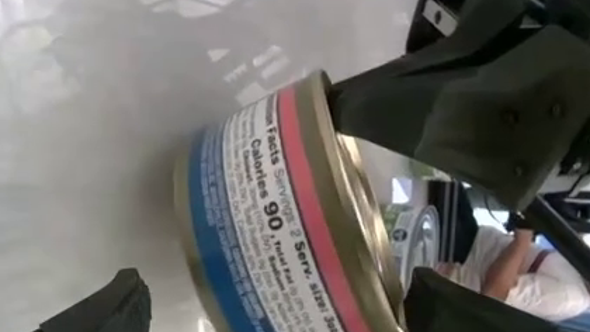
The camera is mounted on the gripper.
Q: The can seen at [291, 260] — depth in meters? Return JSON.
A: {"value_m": 0.111}
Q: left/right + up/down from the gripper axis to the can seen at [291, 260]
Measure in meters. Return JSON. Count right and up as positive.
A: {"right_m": 0.004, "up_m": 0.006}
